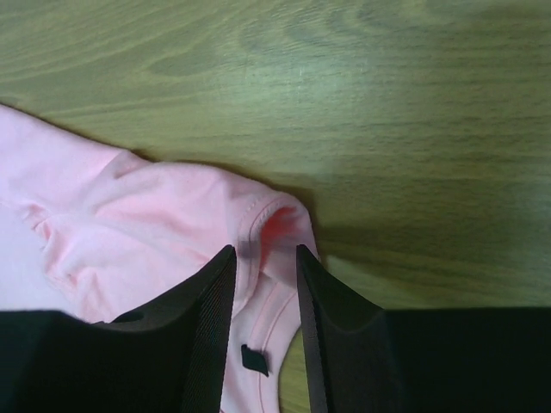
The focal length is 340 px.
1. Would you say the cloth at [106, 227] sits to the left of the claw? Write 1 for yes and 0 for no.
1
2. If the gripper's fingertips can go 7.5 in, is the small black tag at [253, 359] too far away to reach in a straight line? Write 1 for yes and 0 for no.
0
3. Against the small black tag at [253, 359], is the cloth at [106, 227] down or up in the picture?
Up
4. Is the gripper's fingertip position past the cloth at [106, 227] after moving 1.2 in forward? Write 1 for yes and 0 for no.
0
